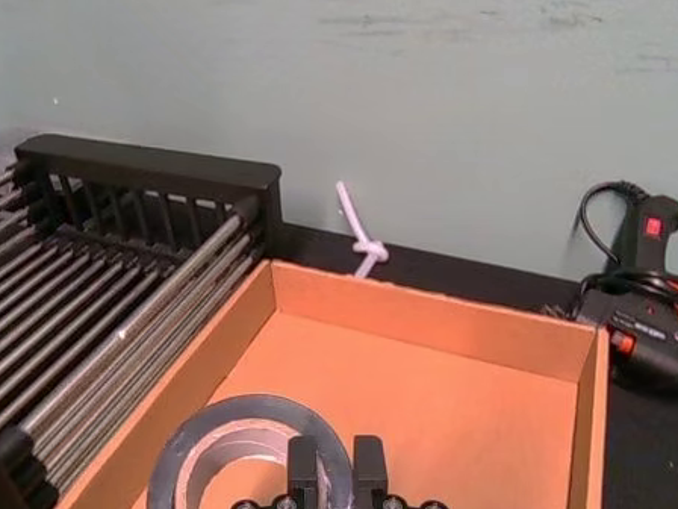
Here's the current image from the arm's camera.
**Question:** How far is the point at (214,34) from where the picture was taken? (Unit: mm) Just the number.
**Answer:** 442

**Question:** The point at (550,326) is how far from the camera? (Unit: mm) Just the number.
**Answer:** 330

**Question:** Check whether the distance from the camera to the point at (675,129) exceeds 880 millimeters. (yes/no)
**Answer:** No

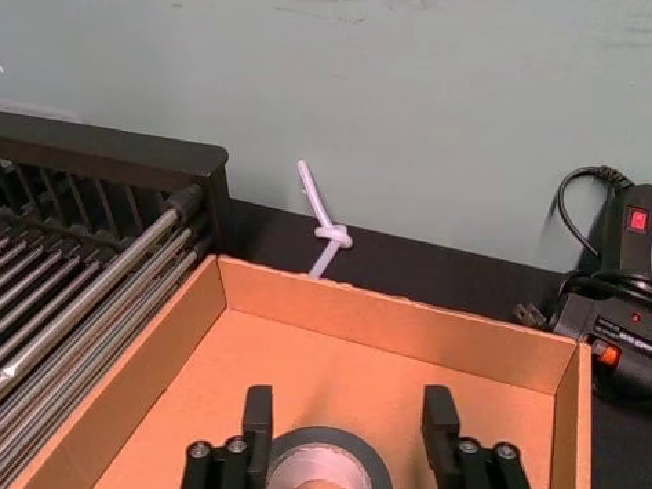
**Question:** How far is the point at (609,373) from where the picture was taken? (Unit: mm) Just the number.
**Answer:** 262

**Question:** The point at (128,81) is how far from the camera? (Unit: mm) Just the number.
**Answer:** 415

**Question:** Check whether the distance from the camera to the point at (618,167) exceeds 150 millimeters. (yes/no)
**Answer:** Yes

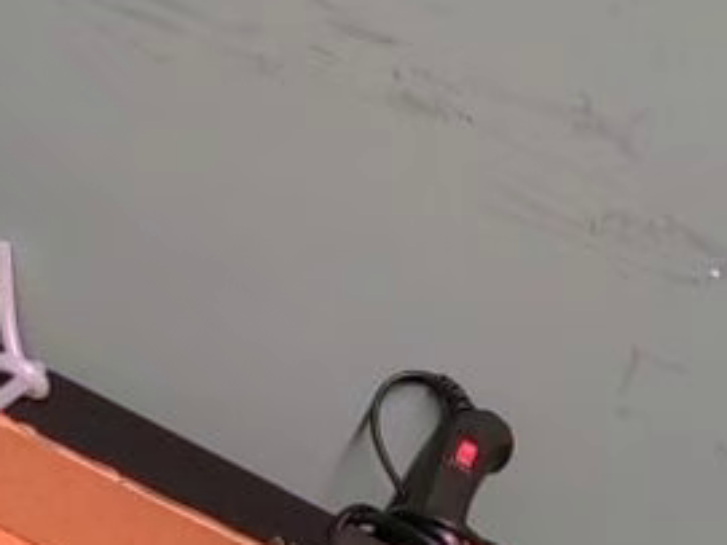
**Question:** How far is the point at (626,25) from where the picture was taken? (Unit: mm) Just the number.
**Answer:** 368

**Question:** The point at (430,100) is how far from the camera? (Unit: mm) Just the number.
**Answer:** 391

**Question:** Check whether the distance from the camera to the point at (12,463) exceeds 200 millimeters. (yes/no)
**Answer:** Yes

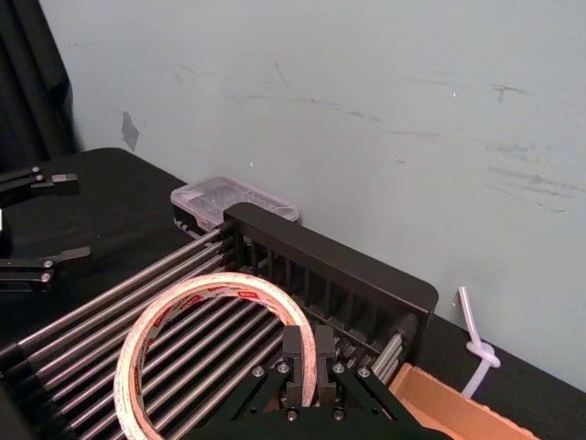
**Question:** How far is the point at (198,290) from where the picture was taken? (Unit: mm) Just the number.
**Answer:** 190

**Question:** The point at (62,153) is how far from the camera? (Unit: mm) Just the number.
**Answer:** 890

**Question:** Check whether the distance from the camera to the point at (371,163) exceeds 900 millimeters. (yes/no)
**Answer:** No

